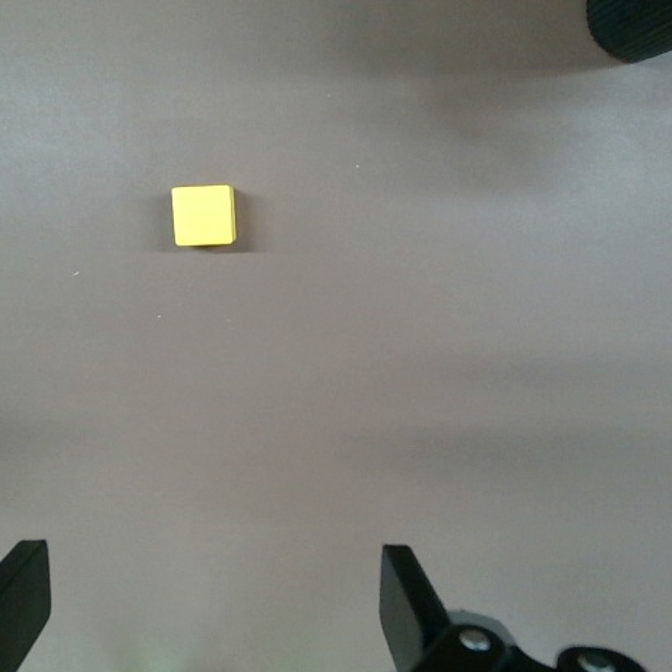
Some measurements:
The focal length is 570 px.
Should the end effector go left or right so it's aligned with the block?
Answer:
left
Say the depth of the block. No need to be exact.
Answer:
around 480 mm
